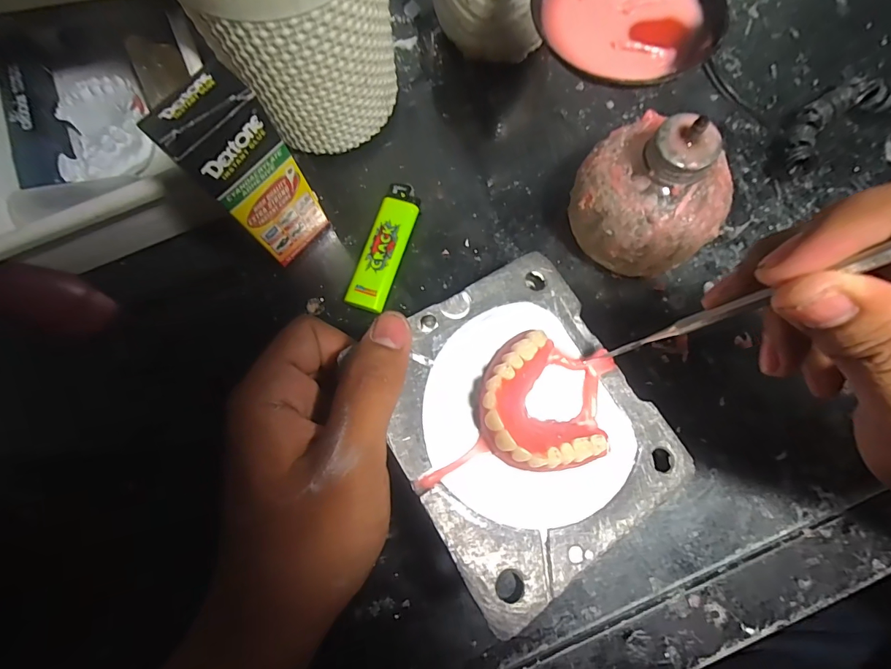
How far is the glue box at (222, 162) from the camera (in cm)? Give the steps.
Opposite edges: (174, 92), (321, 232)
True size: about 9.8 cm
Size in pixels = sqrt((321 - 174)^2 + (232 - 92)^2) = 203 px
Focal length: about 430 px
Depth = focal length * true size / size in pixels = 430 * 9.8 / 203 = 20.8 cm
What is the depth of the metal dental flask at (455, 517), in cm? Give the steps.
Opposite edges: (423, 309), (600, 557)
True size: about 13.7 cm
Size in pixels = sqrt((600 - 423)^2 + (557 - 309)^2) = 305 px
Depth = focal length * true size / size in pixels = 430 * 13.7 / 305 = 19.3 cm
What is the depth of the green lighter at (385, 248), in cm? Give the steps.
Opposite edges: (408, 184), (362, 308)
True size: about 7.8 cm
Size in pixels = sqrt((408 - 362)^2 + (308 - 184)^2) = 132 px
Depth = focal length * true size / size in pixels = 430 * 7.8 / 132 = 25.4 cm
